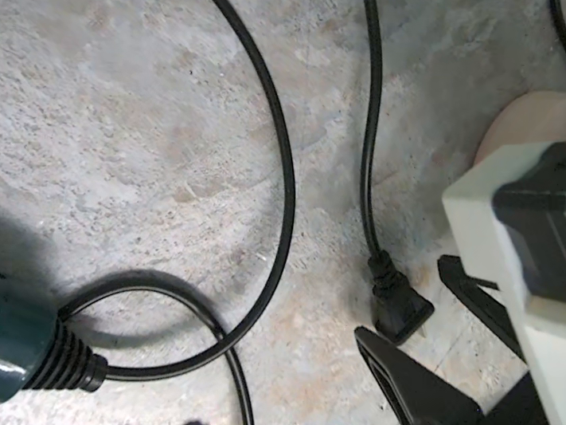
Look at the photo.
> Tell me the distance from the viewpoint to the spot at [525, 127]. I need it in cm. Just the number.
26.2
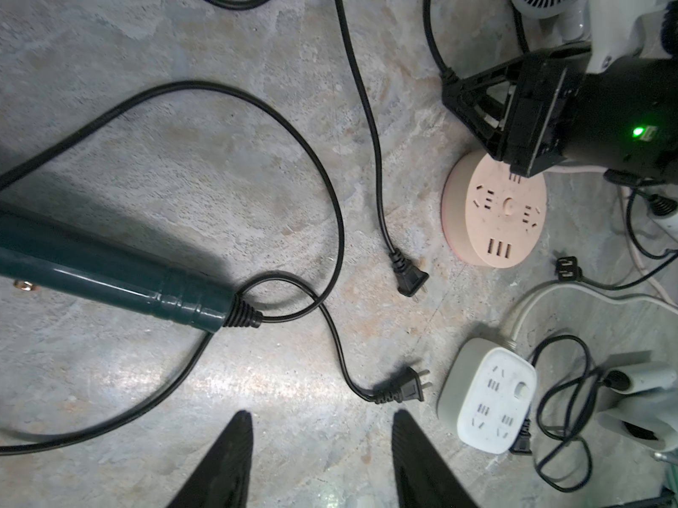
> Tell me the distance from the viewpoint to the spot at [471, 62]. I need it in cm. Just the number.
28.0
